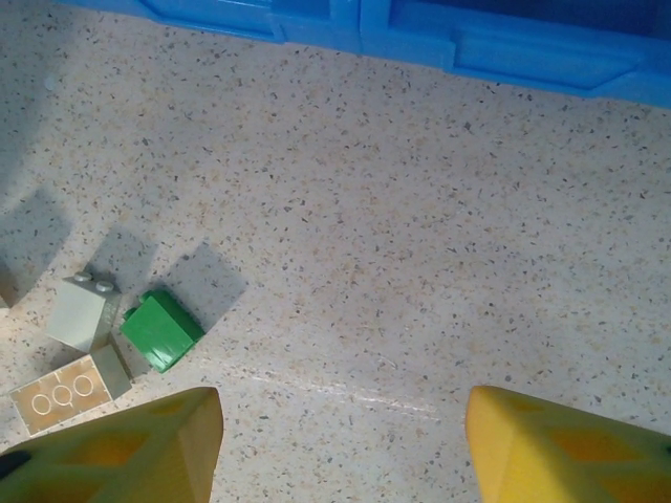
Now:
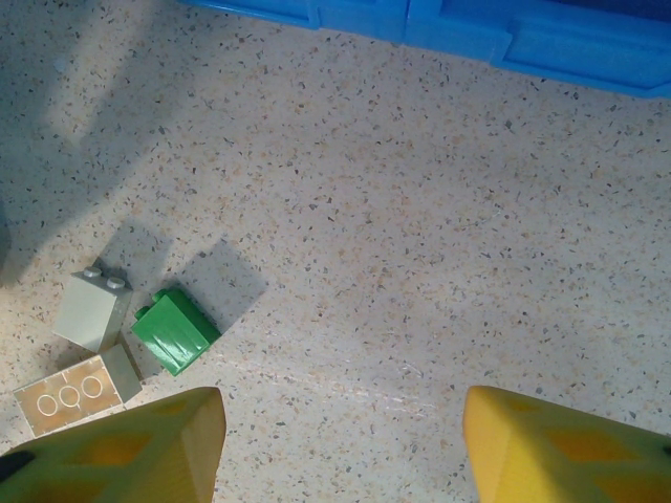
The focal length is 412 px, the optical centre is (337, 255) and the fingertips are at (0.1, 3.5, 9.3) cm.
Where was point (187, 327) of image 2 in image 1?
[172, 327]
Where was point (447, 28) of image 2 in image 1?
[397, 39]
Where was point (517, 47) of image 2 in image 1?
[463, 55]
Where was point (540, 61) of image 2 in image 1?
[489, 66]
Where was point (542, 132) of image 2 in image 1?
[499, 132]
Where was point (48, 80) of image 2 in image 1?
[39, 98]
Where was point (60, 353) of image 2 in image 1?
[54, 355]
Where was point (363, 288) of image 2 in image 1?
[337, 285]
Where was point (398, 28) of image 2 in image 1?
[356, 40]
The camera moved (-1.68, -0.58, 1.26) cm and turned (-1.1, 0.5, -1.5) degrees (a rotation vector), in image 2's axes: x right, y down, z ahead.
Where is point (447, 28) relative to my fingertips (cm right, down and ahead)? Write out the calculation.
In image 1: (397, 39)
Lens distortion: small
Corrected for the turn = (397, 39) rotated by (1.1, -0.5, 1.5) degrees = (400, 31)
Shift in x = 400 - 447 = -47 px
Pixels from centre = 400 - 337 = 63 px
Depth = (focal length * move right - pixels from centre * move ahead) / shift = (412 * (-1.68) - 63 * 1.26) / (-47) = (-692.16 - 79.38) / (-47) = -771.54 / (-47) = 16.4 cm
Right of the camera = (x - centre x) * depth / focal length = (447 - 337) * 16.4 / 412 = 4.4 cm
Down from the camera = (y - centre y) * depth / focal length = (28 - 255) * 16.4 / 412 = -9.0 cm
Offset = (right, down, depth) - fingertips = (4.4, -9.0, 16.4) - (0.1, 3.5, 9.3) = (4.3, -12.5, 7.1) cm
Between the fingers? no
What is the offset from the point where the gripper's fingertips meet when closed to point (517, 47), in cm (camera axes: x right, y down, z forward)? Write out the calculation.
In image 1: (463, 55)
Lens distortion: small
Corrected for the turn = (463, 55) rotated by (1.1, -0.5, 1.5) degrees = (466, 49)
Shift in x = 466 - 517 = -51 px
Pixels from centre = 466 - 337 = 129 px
Depth = (focal length * move right - pixels from centre * move ahead) / shift = (412 * (-1.68) - 129 * 1.26) / (-51) = (-692.16 - 162.54) / (-51) = -854.7 / (-51) = 16.8 cm
Right of the camera: about 7.5 cm
Down from the camera: about -8.6 cm
Offset = (right, down, depth) - fingertips = (7.5, -8.6, 16.8) - (0.1, 3.5, 9.3) = (7.4, -12.1, 7.5) cm
Between the fingers? no
